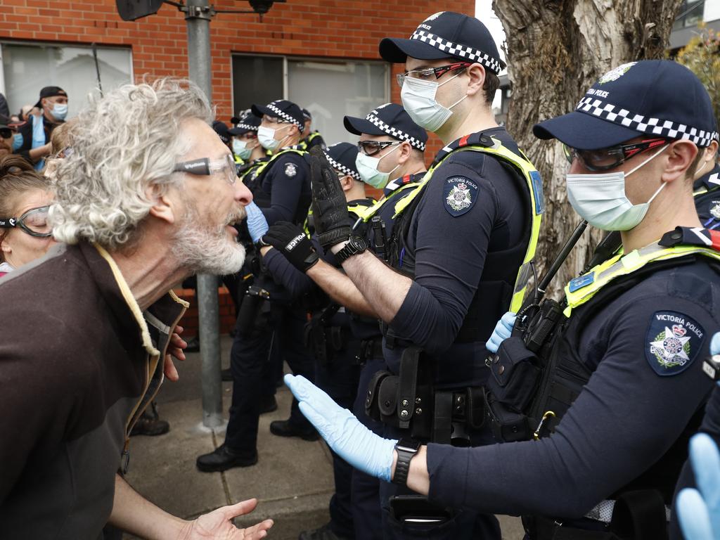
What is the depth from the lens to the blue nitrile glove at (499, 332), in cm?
196.2
